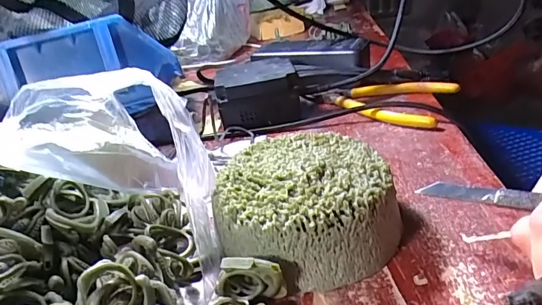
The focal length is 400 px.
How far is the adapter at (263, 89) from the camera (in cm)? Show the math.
Edge pixels: (215, 93), (299, 93)
Physical span ≈ 8.5 cm
Span in the image = 299 - 215 = 84 px
Depth = focal length × physical span / span in the image = 400 × 8.5 / 84 = 40.5 cm
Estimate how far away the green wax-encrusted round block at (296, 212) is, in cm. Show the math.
Edge pixels: (213, 212), (400, 212)
Physical span ≈ 11.0 cm
Span in the image = 400 - 213 = 187 px
Depth = focal length × physical span / span in the image = 400 × 11.0 / 187 = 23.5 cm
